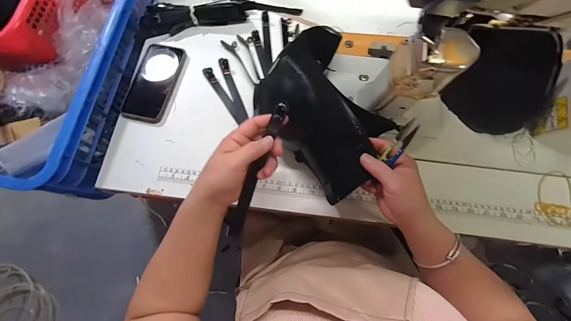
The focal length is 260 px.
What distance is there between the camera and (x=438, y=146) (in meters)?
0.443

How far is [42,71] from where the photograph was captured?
0.444 metres

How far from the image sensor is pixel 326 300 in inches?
10.22

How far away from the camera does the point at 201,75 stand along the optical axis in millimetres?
491

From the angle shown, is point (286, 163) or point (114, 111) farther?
point (114, 111)

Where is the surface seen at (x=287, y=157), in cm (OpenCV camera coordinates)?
(0.4, -0.5, 43.9)

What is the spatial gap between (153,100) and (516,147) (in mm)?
631

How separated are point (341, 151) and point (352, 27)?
0.321 m

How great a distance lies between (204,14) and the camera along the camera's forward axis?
1.665ft

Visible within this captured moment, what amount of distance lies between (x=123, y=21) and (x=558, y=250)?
85.4 centimetres

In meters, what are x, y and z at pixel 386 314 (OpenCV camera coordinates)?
(0.096, 0.146, 0.248)

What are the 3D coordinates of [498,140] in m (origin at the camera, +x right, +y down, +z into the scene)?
(0.359, -0.034, 0.441)

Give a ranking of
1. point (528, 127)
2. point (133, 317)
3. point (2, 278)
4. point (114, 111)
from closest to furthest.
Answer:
point (133, 317) < point (528, 127) < point (114, 111) < point (2, 278)

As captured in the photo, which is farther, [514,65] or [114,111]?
[114,111]

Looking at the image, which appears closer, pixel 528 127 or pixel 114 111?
pixel 528 127

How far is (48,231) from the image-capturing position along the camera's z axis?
41.73 inches

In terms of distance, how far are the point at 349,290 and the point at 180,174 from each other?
31.4cm

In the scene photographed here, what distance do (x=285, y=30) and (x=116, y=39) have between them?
315mm

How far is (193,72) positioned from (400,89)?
1.197 feet

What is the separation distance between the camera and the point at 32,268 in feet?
3.385

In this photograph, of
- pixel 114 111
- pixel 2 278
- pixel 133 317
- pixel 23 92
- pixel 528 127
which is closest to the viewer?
pixel 133 317

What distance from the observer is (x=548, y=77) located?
1.284 ft

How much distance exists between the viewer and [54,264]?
3.427 ft
